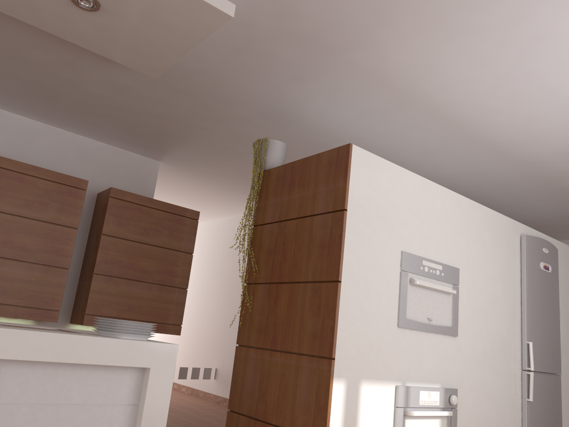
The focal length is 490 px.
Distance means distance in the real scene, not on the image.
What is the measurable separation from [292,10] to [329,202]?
3.44ft

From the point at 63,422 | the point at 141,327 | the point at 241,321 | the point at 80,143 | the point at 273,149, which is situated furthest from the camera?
the point at 80,143

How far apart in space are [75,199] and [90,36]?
180cm

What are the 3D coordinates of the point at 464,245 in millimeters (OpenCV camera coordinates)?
(1260, 224, 3455)

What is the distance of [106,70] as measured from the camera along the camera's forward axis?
336 centimetres

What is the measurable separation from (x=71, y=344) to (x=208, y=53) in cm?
192

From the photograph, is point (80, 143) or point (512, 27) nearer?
point (512, 27)

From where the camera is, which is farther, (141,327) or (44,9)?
(44,9)

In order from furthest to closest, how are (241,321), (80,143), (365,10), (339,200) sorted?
(80,143) → (241,321) → (339,200) → (365,10)

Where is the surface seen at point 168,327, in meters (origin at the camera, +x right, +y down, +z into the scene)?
(-1.06, 1.04, 4.53)

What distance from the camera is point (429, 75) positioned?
2976 mm

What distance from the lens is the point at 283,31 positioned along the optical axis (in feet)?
8.91

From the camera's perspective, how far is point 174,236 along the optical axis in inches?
184

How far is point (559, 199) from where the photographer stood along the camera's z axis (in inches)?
191

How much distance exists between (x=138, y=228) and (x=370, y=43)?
272 centimetres

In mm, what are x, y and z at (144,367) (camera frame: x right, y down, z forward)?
(-566, 622, 1987)

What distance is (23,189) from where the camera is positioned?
3906mm

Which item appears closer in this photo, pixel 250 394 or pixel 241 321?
pixel 250 394

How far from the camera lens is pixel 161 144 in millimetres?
4597

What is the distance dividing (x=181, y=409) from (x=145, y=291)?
71.1 inches

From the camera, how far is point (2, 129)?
4.20 meters

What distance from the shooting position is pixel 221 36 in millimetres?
2826

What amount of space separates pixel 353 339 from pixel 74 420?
1.42 meters
